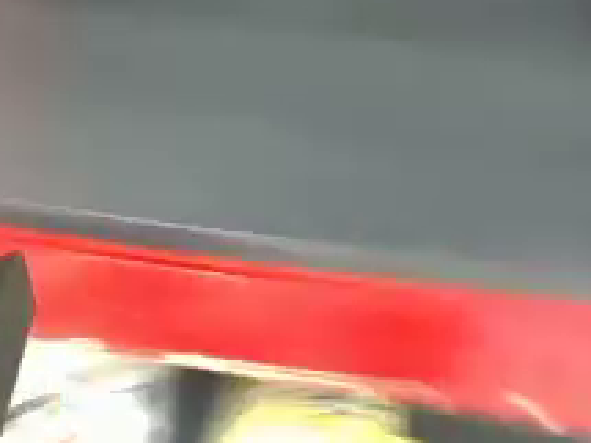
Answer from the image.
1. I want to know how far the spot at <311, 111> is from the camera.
Somewhere near 35.1 centimetres.
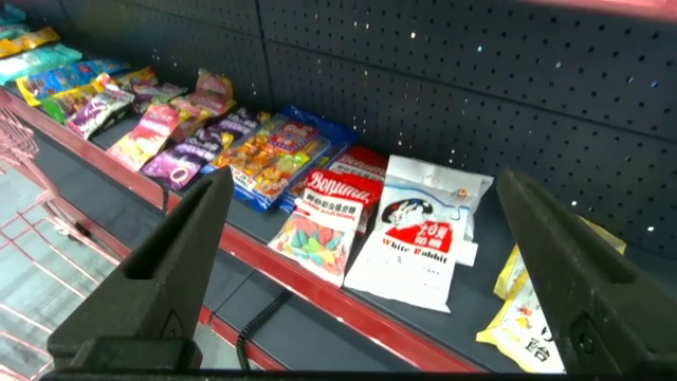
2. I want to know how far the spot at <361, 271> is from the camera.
Somewhere near 48.1 centimetres.
